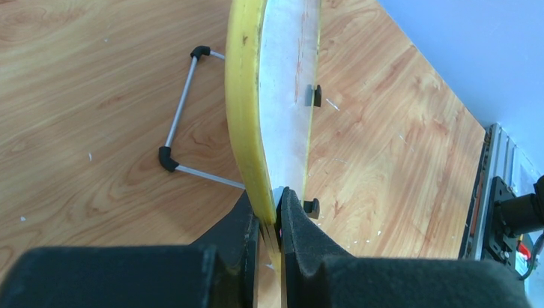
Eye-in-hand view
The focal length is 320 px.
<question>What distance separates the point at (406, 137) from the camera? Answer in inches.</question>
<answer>~21.3 in</answer>
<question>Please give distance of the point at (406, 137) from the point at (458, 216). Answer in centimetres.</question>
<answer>~15.4 cm</answer>
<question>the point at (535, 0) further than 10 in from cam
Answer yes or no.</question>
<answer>yes</answer>
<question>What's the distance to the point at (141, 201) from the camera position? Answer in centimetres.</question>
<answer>~27.4 cm</answer>
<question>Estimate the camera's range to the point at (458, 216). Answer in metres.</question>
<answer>~0.528 m</answer>
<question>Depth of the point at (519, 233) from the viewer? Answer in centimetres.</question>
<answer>~56.5 cm</answer>
